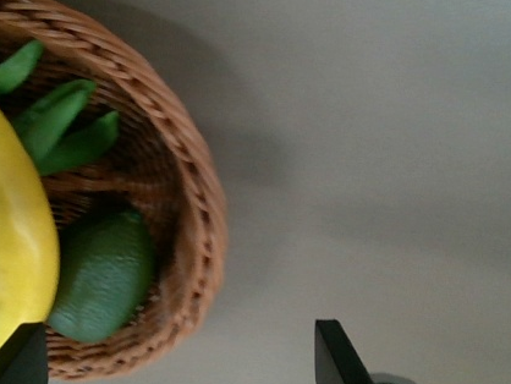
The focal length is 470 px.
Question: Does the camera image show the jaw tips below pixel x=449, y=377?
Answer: No.

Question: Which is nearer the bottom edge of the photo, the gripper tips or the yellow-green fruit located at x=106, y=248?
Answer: The gripper tips are closer to the bottom edge than the yellow-green fruit located at x=106, y=248.

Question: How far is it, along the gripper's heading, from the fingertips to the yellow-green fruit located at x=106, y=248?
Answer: The approach-axis offset between the TCP and the yellow-green fruit located at x=106, y=248 is 3.7 in.

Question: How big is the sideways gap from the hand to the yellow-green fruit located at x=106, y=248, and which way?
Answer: Seen from the wrist camera, the yellow-green fruit located at x=106, y=248 is offset from the fingertips by 1.8 in left.

